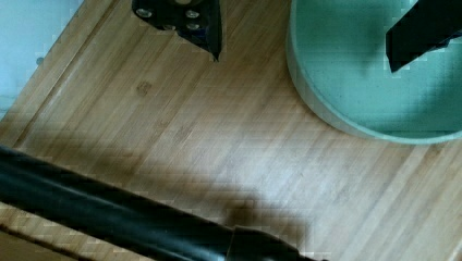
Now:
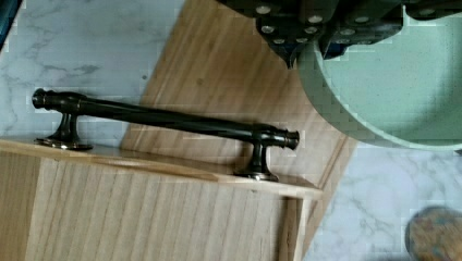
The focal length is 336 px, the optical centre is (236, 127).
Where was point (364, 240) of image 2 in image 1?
out of view
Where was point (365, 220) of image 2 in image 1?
out of view
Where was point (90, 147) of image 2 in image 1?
out of view
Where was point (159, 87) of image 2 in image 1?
[54, 86]
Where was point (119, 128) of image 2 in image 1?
out of view
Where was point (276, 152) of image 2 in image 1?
out of view
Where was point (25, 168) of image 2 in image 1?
out of view
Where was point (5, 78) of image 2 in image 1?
out of view
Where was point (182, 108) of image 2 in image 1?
[95, 139]
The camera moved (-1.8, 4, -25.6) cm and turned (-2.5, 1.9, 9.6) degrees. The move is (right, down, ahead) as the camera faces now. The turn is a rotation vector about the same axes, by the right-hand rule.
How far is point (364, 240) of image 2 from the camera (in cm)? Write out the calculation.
Same point in image 1: out of view, so can't triangulate
Estimated depth: about 48.3 cm
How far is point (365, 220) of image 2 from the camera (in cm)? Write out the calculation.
Same point in image 1: out of view, so can't triangulate
Estimated depth: about 48.3 cm
